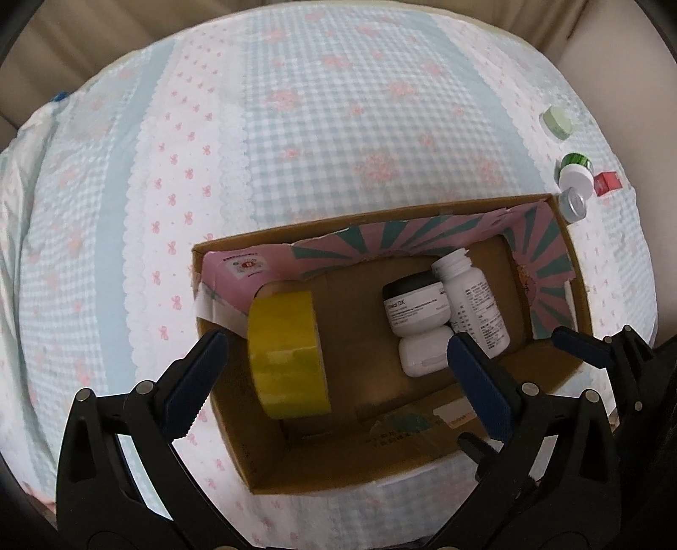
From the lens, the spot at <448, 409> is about 17.7 cm away.
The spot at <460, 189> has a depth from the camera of 28.6 cm.
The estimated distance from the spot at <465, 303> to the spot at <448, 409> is 9.4 cm.
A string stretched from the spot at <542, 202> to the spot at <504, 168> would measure 14.0 cm.
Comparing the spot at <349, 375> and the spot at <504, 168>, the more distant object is the spot at <504, 168>.
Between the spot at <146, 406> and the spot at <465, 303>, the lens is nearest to the spot at <146, 406>.
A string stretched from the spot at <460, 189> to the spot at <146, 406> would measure 33.7 cm.
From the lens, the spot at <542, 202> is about 19.1 cm away.
